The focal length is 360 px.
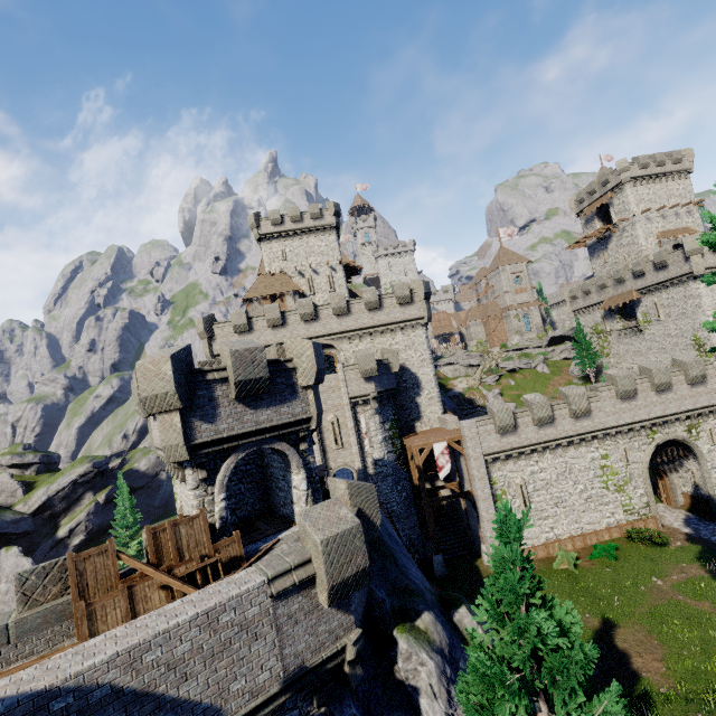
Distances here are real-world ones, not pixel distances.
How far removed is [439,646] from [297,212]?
45091 millimetres

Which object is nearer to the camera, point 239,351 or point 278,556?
point 278,556

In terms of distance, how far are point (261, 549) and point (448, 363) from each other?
187 ft

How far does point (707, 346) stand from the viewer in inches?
1518

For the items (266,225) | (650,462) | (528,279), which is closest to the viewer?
(650,462)

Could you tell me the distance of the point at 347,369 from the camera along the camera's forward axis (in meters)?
28.4

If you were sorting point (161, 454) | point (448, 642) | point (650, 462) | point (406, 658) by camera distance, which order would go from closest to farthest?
point (406, 658) < point (448, 642) < point (161, 454) < point (650, 462)

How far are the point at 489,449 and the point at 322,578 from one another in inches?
808

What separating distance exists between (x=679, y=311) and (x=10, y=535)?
3494 inches

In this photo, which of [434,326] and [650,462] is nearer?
[650,462]

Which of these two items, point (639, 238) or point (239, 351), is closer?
point (239, 351)

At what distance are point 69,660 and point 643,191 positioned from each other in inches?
2742

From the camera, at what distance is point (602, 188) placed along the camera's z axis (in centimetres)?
5388

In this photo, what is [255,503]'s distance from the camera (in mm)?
17359

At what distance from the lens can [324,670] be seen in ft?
30.8

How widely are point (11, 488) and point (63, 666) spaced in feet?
213

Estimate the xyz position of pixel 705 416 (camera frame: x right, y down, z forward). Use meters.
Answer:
(27.65, 4.68, 28.50)

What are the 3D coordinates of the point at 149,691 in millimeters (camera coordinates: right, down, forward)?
(-4255, 6810, 7301)

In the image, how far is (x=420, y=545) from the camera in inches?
1176

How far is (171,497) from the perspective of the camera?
6912cm

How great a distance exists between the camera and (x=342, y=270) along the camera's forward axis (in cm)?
4638

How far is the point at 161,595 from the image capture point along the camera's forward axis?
34.2 feet

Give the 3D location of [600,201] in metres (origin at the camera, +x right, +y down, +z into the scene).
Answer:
(36.77, -23.69, 54.34)
